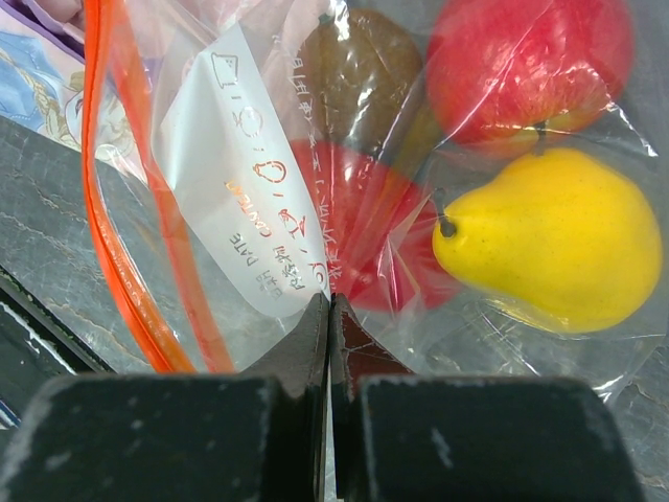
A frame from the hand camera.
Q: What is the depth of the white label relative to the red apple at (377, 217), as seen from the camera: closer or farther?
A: Closer
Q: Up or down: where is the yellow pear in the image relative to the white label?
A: Down
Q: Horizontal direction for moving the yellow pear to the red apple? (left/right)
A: Left
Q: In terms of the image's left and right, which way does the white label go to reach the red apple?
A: Right
